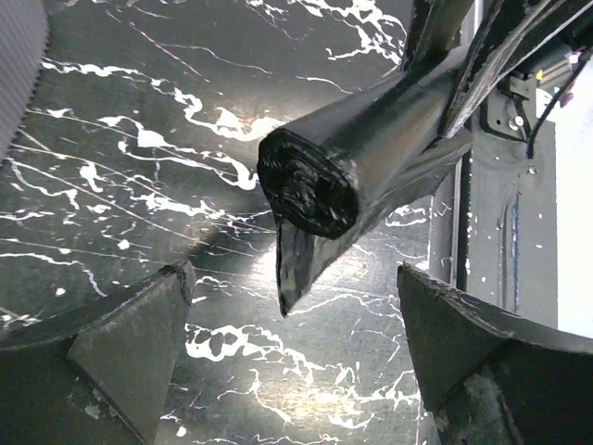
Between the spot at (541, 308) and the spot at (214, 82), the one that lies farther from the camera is the spot at (541, 308).
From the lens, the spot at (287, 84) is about 312 mm away.
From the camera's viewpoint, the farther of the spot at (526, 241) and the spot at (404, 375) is the spot at (526, 241).
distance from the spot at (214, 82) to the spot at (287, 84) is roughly 62 mm
